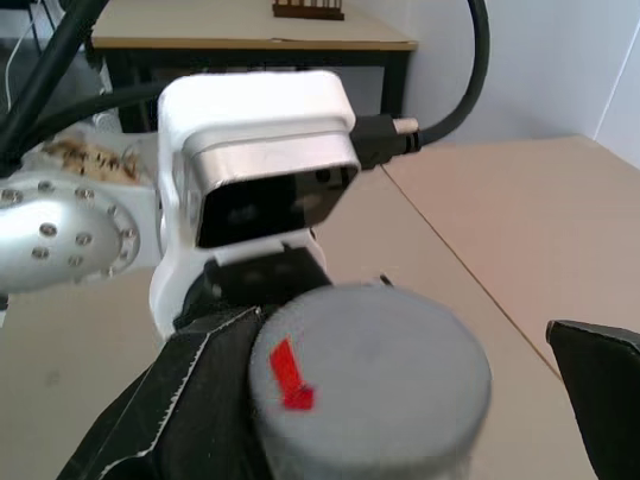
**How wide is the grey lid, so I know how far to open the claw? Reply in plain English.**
Around 1.7 in, I'd say.

